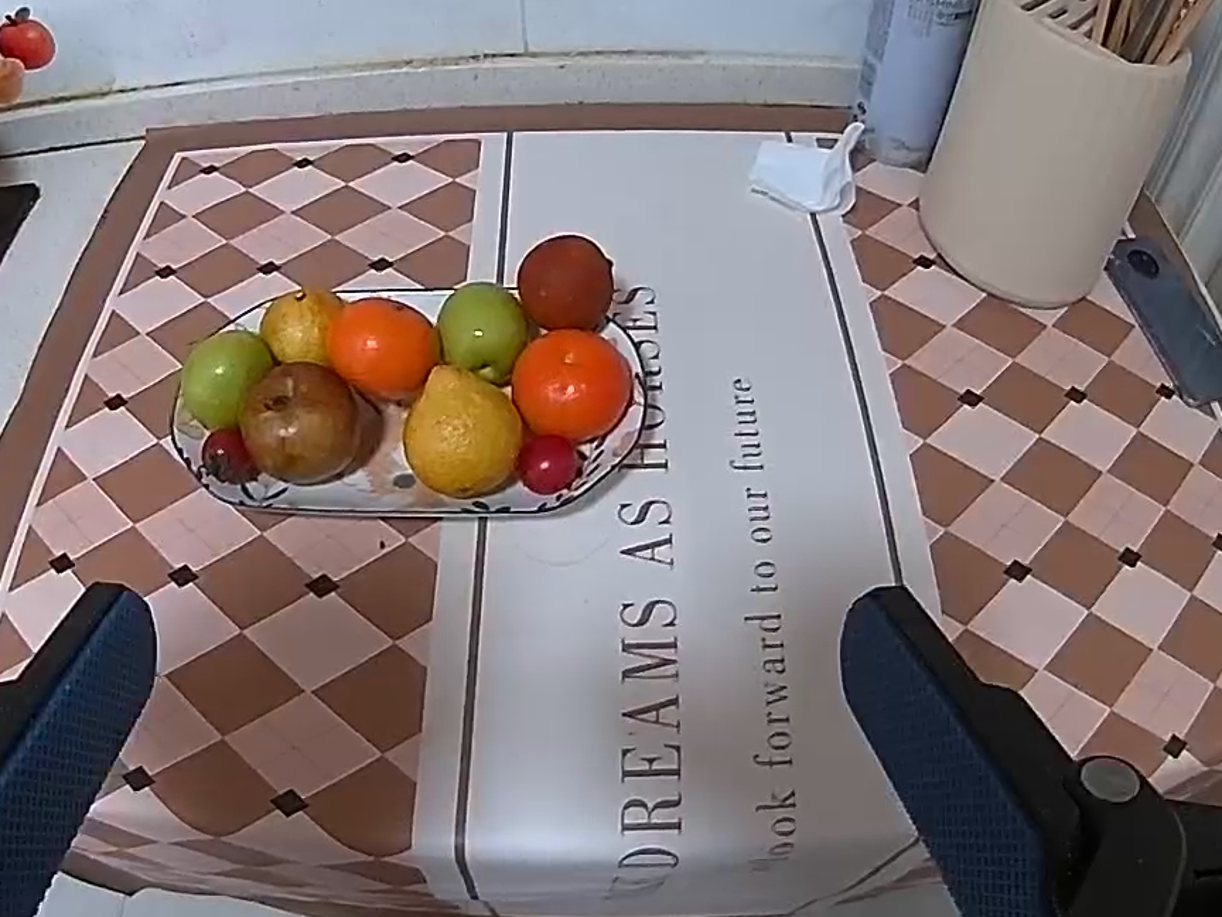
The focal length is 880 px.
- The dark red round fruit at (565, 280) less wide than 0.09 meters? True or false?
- true
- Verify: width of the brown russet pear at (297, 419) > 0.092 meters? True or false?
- false
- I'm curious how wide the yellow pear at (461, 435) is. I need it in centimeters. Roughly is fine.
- 6 centimeters
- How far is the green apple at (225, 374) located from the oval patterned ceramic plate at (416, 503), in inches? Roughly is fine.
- 5 inches
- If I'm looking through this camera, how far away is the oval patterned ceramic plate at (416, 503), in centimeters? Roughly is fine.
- 46 centimeters
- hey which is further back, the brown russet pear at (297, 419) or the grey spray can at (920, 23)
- the grey spray can
